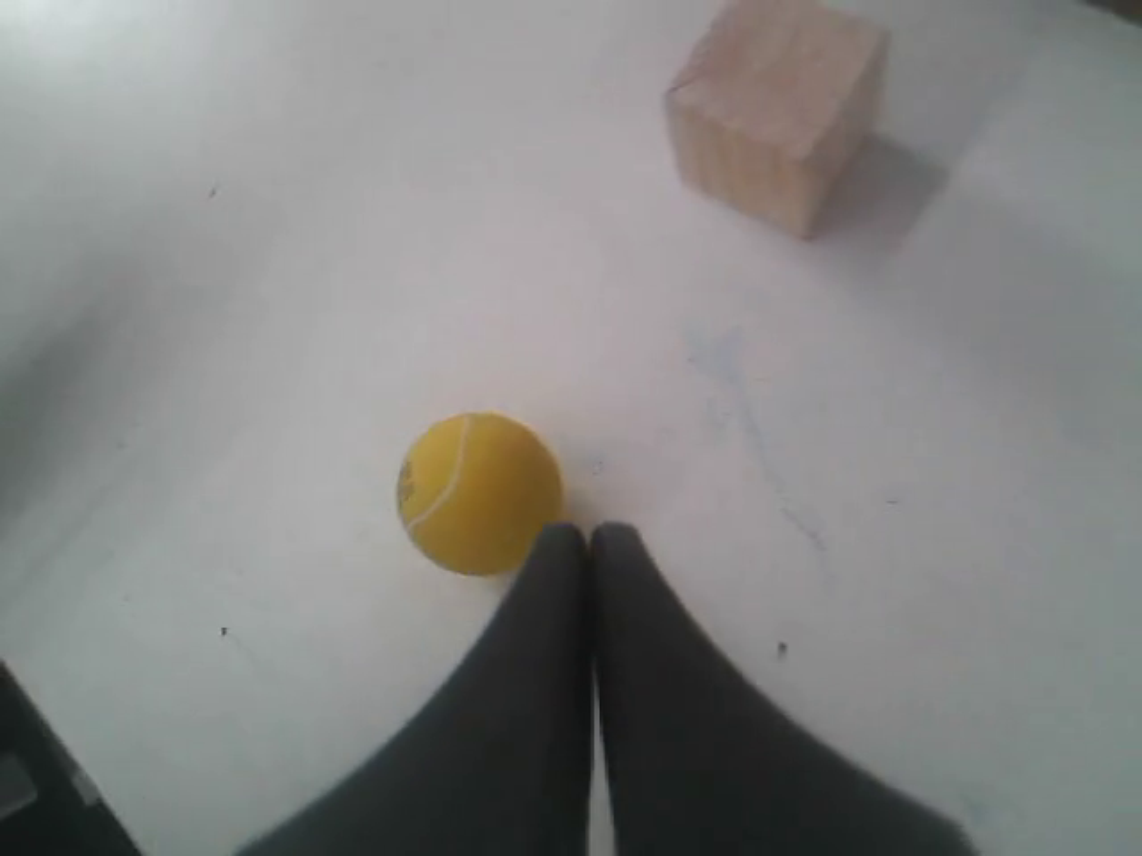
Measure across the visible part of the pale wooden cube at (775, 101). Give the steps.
Real size ~ 7.7 cm
Edge pixels: (690, 57), (858, 144)
Apparent size = sqrt((858 - 690)**2 + (144 - 57)**2) = 189 px
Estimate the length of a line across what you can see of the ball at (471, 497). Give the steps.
Real size ~ 5.6 cm
Edge pixels: (424, 555), (528, 430)
Apparent size = sqrt((528 - 424)**2 + (555 - 430)**2) = 163 px
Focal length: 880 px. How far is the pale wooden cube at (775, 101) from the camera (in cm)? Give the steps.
Depth = focal length * real size / apparent size = 880 * 7.7 / 189 = 35.9 cm
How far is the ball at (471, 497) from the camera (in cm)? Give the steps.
Depth = focal length * real size / apparent size = 880 * 5.6 / 163 = 30.2 cm
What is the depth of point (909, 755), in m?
0.299
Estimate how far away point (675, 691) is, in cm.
8.2
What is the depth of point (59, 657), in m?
0.366
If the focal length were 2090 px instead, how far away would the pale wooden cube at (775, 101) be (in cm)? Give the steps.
Depth = focal length * real size / apparent size = 2090 * 7.7 / 189 = 85.1 cm
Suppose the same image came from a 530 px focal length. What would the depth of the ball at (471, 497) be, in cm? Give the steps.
Depth = focal length * real size / apparent size = 530 * 5.6 / 163 = 18.2 cm
